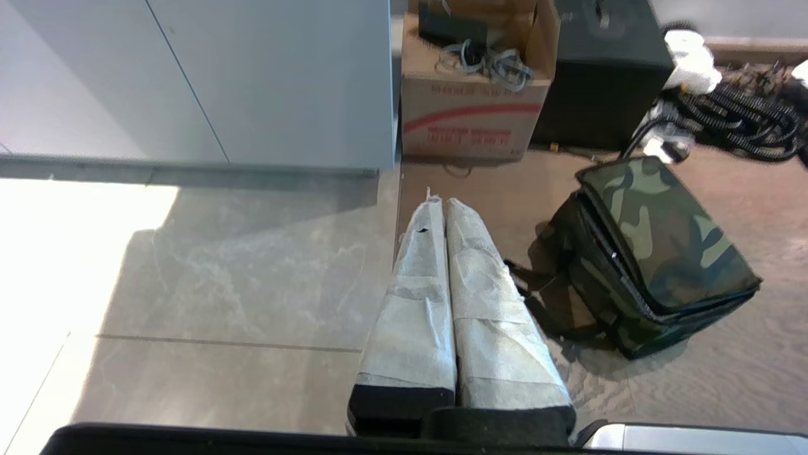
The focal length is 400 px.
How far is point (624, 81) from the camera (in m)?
0.832
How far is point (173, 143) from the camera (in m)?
0.772
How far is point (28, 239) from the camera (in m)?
0.830
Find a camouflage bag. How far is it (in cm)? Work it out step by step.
Position in the image: (660, 273)
Edges: (582, 300), (700, 206)
Size in pixels = √((700 − 582)² + (300 − 206)²) = 151 px
Physical size ≈ 25.3 cm
Depth = focal length × physical size ÷ size in pixels = 400 × 25.3 ÷ 151 = 67.0 cm
